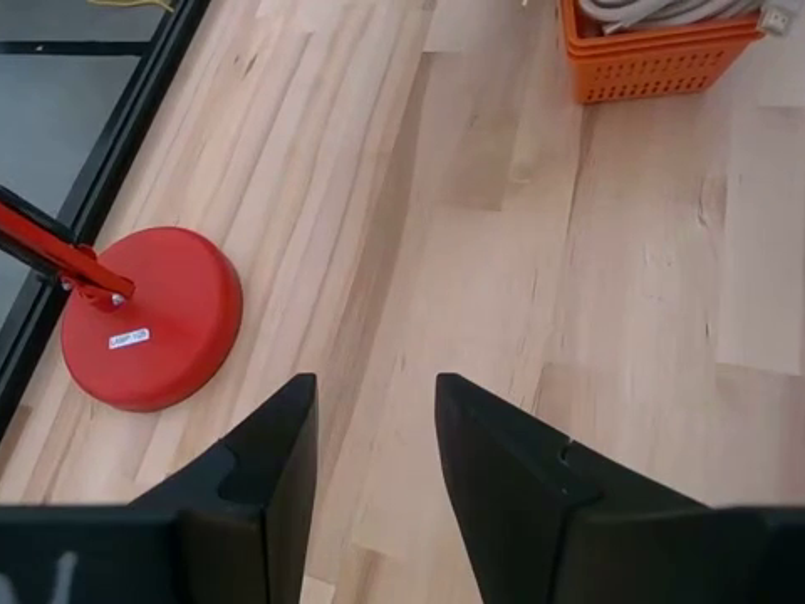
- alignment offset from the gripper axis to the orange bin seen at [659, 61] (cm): right 20.6, then up 8.7
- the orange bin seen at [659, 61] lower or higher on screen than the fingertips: higher
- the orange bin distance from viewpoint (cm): 35.6
